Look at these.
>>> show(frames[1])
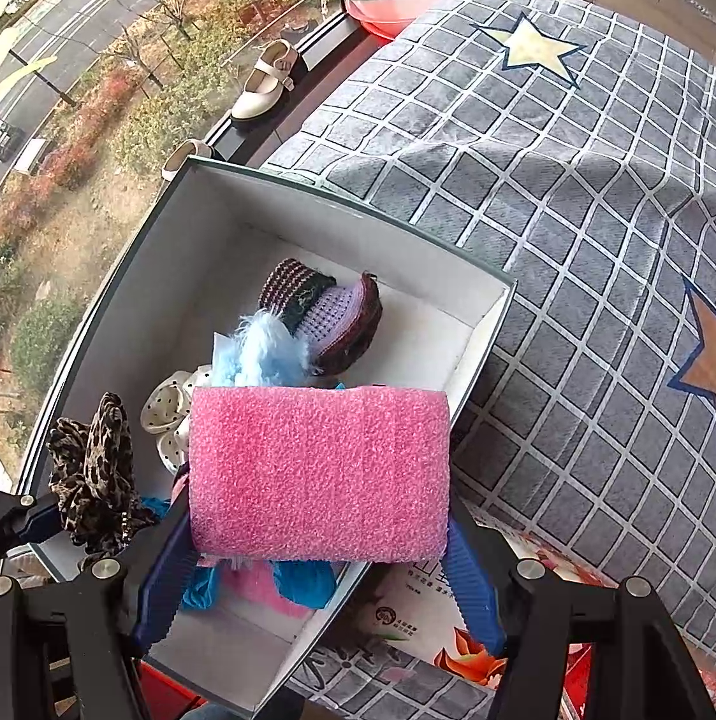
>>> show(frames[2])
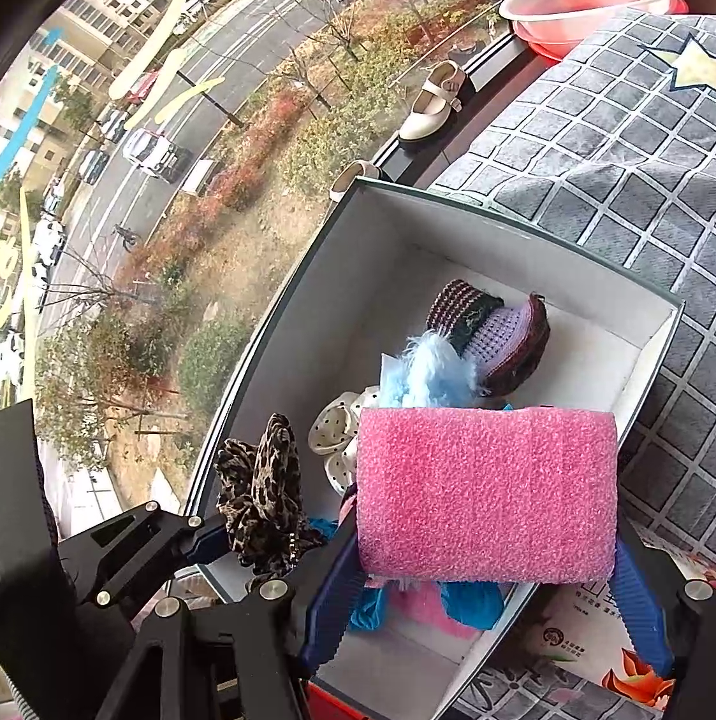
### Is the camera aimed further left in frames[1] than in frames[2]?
no

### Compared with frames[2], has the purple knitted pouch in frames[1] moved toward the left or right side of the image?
left

